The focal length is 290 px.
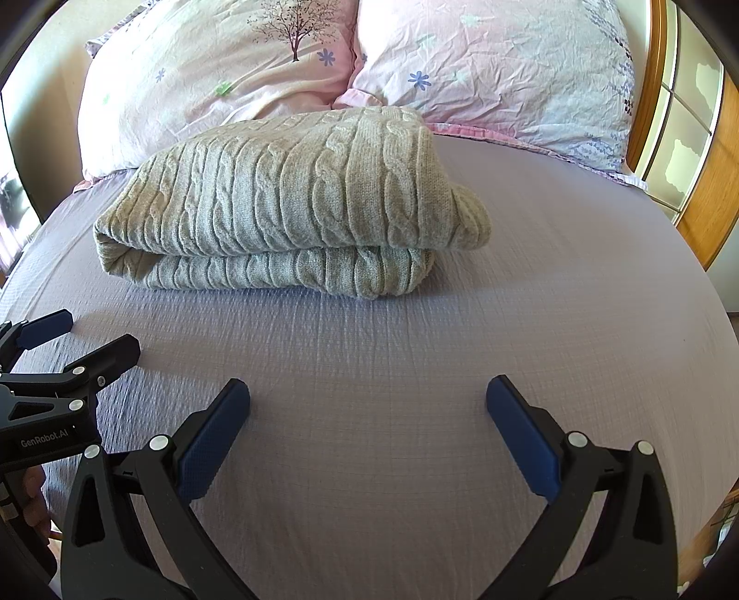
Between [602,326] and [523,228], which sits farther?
[523,228]

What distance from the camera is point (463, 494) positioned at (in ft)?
0.314

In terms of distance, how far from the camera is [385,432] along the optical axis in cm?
11.5

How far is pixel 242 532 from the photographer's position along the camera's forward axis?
0.079m

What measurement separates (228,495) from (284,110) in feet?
1.799

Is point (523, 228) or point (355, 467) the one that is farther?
point (523, 228)

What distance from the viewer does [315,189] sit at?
110 mm

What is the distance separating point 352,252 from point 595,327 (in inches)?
6.64

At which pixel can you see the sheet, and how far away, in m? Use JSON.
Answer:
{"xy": [554, 286], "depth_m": 0.177}

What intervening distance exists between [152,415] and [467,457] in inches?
6.21

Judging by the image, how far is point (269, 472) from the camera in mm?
99

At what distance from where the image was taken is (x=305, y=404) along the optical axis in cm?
12.1

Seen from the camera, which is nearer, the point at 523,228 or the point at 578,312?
the point at 578,312

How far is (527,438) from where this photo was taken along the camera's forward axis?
0.079 metres

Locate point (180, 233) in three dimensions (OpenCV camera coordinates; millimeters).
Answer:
(-107, -41, 122)

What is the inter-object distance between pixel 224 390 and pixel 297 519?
6.0cm

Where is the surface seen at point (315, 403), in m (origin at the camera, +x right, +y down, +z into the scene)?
(-0.029, 0.043, 0.122)

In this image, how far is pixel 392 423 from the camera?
0.117 m
